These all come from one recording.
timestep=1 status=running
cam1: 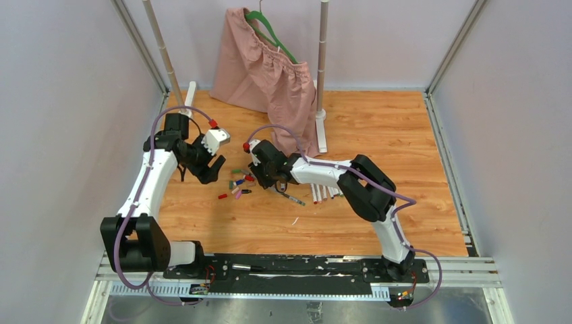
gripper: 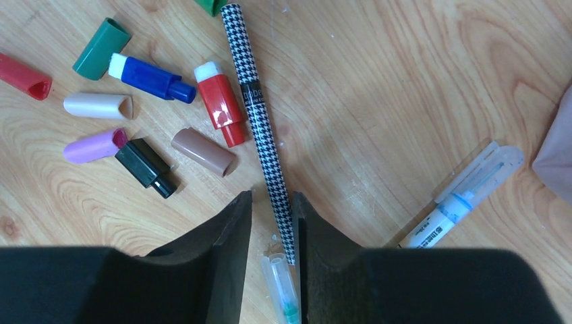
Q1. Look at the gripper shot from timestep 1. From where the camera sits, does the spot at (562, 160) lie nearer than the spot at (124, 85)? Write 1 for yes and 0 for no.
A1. 1

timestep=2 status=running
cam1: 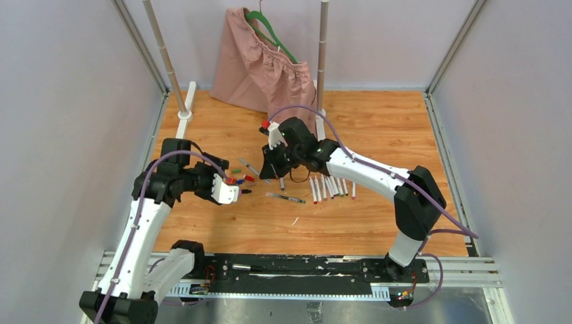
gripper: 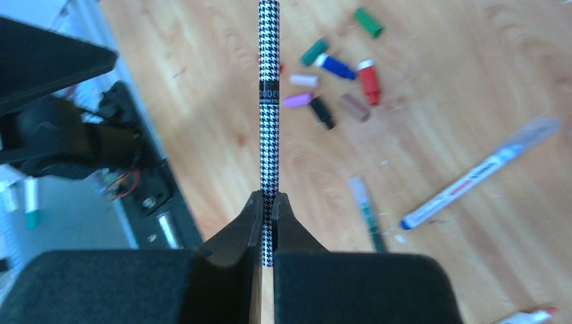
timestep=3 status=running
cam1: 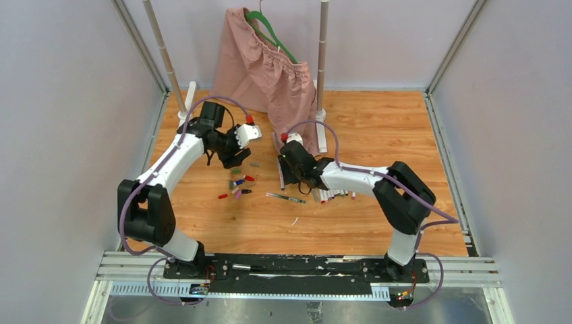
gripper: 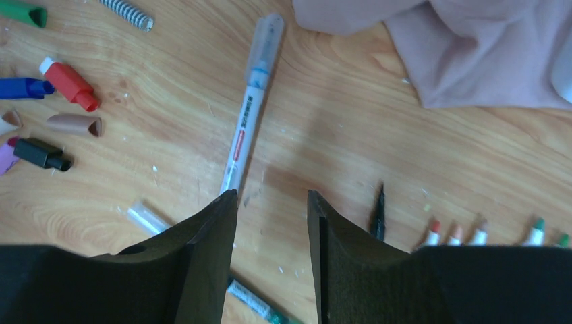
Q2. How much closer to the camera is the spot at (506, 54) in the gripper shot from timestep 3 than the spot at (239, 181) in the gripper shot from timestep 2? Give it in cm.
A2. 19.3 centimeters.

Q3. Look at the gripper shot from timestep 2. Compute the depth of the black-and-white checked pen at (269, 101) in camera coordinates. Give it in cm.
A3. About 12.7 centimeters.

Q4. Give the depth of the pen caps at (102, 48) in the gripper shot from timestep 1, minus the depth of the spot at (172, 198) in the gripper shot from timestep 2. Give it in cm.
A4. -25.2 centimeters.

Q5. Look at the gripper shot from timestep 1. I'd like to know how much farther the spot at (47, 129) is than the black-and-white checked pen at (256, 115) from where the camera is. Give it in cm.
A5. About 2.3 centimeters.

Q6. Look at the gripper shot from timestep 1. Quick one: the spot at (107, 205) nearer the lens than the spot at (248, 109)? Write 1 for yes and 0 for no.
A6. 0

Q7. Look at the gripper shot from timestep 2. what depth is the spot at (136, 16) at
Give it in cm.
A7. About 42.3 centimeters.

